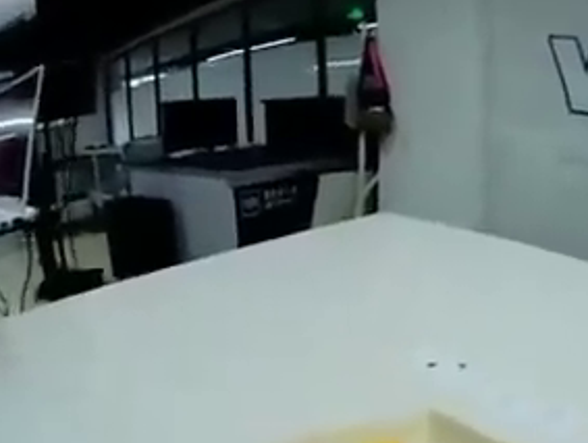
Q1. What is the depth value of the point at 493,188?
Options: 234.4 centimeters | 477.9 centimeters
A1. 234.4 centimeters

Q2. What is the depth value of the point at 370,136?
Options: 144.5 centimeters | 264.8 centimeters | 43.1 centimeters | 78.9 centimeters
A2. 264.8 centimeters

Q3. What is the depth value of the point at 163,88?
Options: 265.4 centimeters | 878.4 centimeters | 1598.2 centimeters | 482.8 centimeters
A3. 482.8 centimeters

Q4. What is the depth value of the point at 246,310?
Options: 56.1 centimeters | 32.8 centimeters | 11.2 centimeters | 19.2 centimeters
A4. 56.1 centimeters

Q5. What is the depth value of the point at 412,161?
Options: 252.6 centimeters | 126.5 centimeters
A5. 252.6 centimeters

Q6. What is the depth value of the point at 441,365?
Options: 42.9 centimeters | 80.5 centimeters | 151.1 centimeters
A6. 42.9 centimeters

